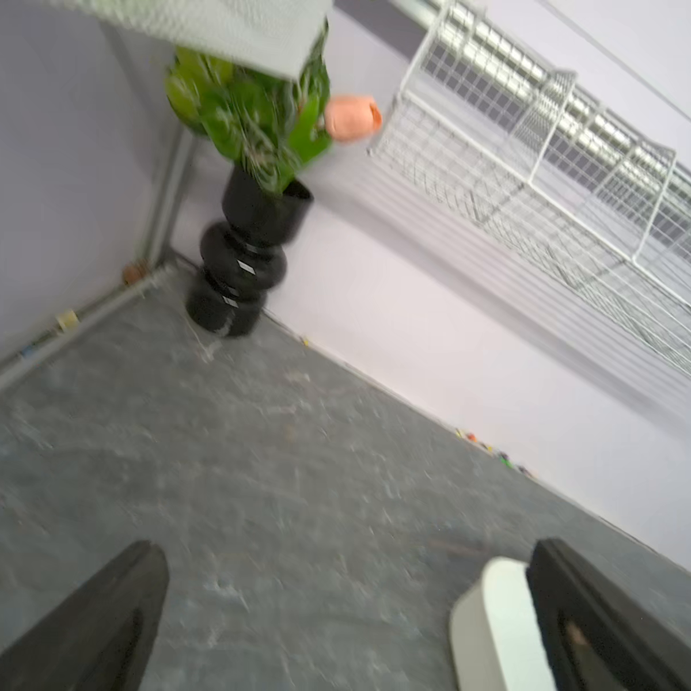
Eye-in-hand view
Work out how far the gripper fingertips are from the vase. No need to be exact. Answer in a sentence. That's about 37 centimetres.
